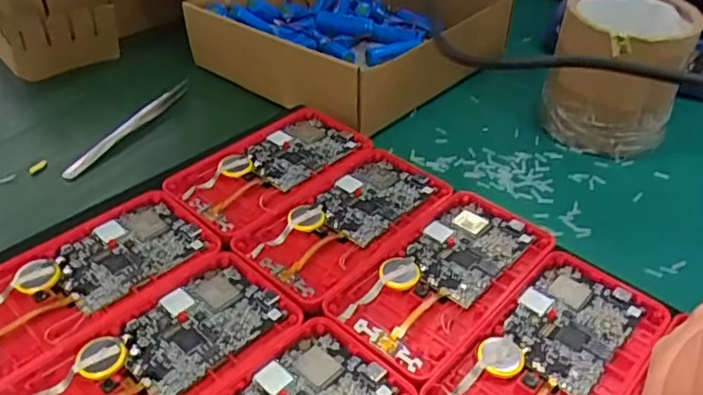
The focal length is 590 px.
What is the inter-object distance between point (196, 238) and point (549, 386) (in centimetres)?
18.4

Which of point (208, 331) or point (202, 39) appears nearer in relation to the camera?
point (208, 331)

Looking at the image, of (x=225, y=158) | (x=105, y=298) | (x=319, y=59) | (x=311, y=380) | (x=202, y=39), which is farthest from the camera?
(x=202, y=39)

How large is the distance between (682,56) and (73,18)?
17.72 inches

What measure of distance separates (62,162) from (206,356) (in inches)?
8.51

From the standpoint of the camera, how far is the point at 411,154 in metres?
0.413

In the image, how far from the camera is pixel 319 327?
267mm

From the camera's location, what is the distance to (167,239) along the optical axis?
1.012 ft

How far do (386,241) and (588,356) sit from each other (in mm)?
110

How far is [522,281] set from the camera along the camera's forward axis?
0.292 metres

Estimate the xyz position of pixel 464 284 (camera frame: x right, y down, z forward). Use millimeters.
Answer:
(56, 43, 292)

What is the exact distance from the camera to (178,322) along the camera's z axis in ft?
0.883

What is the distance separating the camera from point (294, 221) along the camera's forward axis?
0.322m

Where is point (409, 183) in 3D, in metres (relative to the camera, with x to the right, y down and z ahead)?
(0.035, -0.008, 0.352)

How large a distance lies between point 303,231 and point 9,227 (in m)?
0.171

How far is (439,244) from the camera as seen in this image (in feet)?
1.032

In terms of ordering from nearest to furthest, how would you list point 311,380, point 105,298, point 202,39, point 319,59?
point 311,380 → point 105,298 → point 319,59 → point 202,39

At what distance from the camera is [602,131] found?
0.404m

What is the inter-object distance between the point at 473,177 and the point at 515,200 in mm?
33

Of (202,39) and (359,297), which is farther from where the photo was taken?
(202,39)

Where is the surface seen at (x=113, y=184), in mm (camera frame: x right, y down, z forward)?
(-152, -8, 380)

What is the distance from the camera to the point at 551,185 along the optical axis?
1.269 ft

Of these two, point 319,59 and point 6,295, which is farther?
point 319,59
